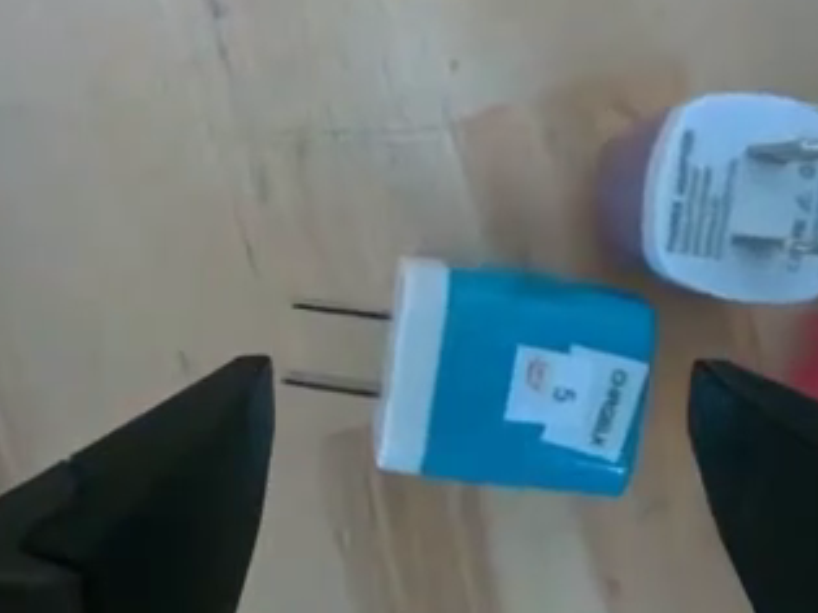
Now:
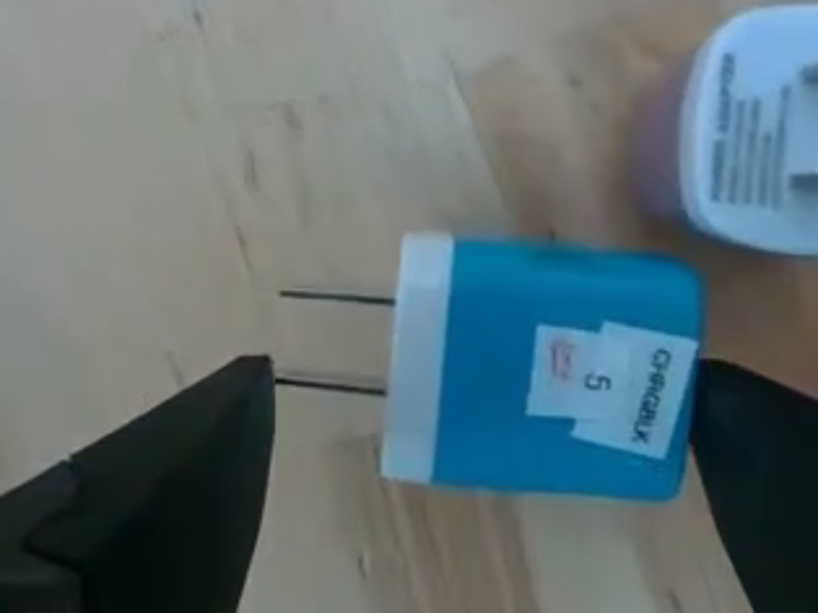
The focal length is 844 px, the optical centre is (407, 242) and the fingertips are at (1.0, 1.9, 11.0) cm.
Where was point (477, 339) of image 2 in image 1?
[465, 354]
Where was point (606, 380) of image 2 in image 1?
[572, 393]
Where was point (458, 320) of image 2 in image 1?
[451, 338]
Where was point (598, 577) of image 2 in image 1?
[548, 561]
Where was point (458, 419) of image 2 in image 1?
[445, 421]
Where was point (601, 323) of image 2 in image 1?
[570, 346]
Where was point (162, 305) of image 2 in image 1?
[177, 306]
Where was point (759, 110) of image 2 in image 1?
[710, 178]
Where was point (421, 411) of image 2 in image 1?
[414, 413]
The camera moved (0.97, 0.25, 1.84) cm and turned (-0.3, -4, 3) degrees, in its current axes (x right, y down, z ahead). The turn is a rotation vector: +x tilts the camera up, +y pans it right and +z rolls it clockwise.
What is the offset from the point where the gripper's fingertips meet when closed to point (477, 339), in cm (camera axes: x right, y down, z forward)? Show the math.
Match in image 1: (465, 354)
Lens distortion: small
With the camera's turn undone = (465, 354) rotated by (0.3, 4, -3) degrees = (530, 346)
Shift in x = 530 - 477 = 53 px
Pixels from centre = 530 - 407 = 123 px
Depth = (focal length * move right - pixels from centre * move ahead) / shift = (844 * 0.97 - 123 * 1.84) / 53 = (818.68 - 226.32) / 53 = 592.36 / 53 = 11.2 cm
Right of the camera = (x - centre x) * depth / focal length = (477 - 407) * 11.2 / 844 = 0.9 cm
Down from the camera = (y - centre y) * depth / focal length = (339 - 242) * 11.2 / 844 = 1.3 cm
Offset = (right, down, depth) - fingertips = (0.9, 1.3, 11.2) - (1.0, 1.9, 11.0) = (-0.1, -0.6, 0.2) cm
Would the fingertips close on that exact spot? yes
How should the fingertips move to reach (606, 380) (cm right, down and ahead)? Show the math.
Match in image 1: (572, 393)
Lens distortion: small
With the camera's turn undone = (572, 393) rotated by (0.3, 4, -3) degrees = (642, 380)
Shift in x = 642 - 606 = 36 px
Pixels from centre = 642 - 407 = 235 px
Depth = (focal length * move right - pixels from centre * move ahead) / shift = (844 * 0.97 - 235 * 1.84) / 36 = (818.68 - 432.4) / 36 = 386.28 / 36 = 10.7 cm
Right of the camera = (x - centre x) * depth / focal length = (606 - 407) * 10.7 / 844 = 2.5 cm
Down from the camera = (y - centre y) * depth / focal length = (380 - 242) * 10.7 / 844 = 1.7 cm
Offset = (right, down, depth) - fingertips = (2.5, 1.7, 10.7) - (1.0, 1.9, 11.0) = (1.5, -0.2, -0.3) cm
Would the fingertips close on that exact spot? yes
